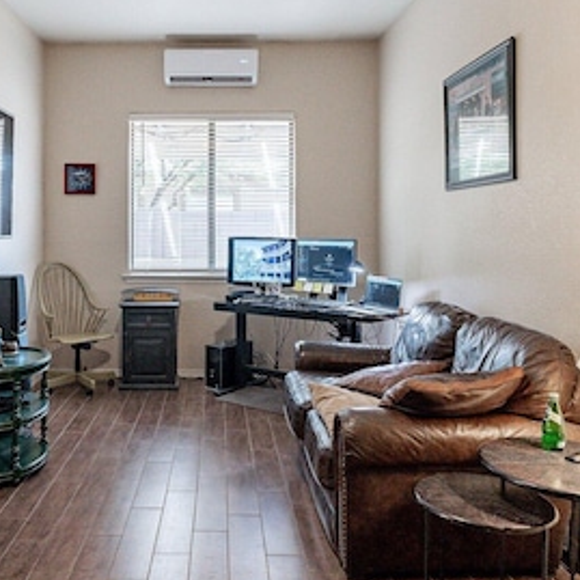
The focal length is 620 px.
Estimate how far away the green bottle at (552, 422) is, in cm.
203.1
